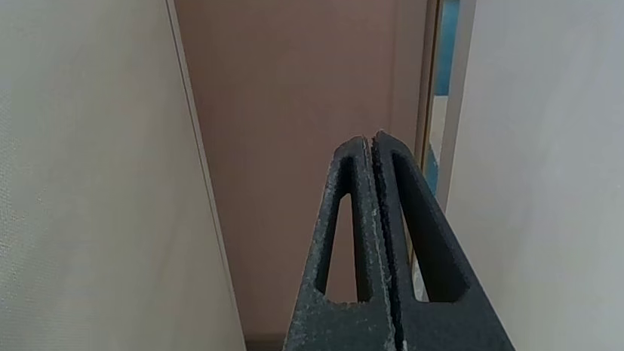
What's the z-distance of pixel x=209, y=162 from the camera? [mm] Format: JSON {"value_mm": 737}
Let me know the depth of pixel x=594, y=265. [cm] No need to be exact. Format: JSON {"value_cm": 68}
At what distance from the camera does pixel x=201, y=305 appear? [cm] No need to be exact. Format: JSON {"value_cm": 58}
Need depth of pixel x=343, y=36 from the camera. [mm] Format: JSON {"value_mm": 629}
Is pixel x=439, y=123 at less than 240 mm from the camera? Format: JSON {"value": false}
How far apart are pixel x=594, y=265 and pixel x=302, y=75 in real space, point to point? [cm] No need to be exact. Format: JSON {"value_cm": 49}
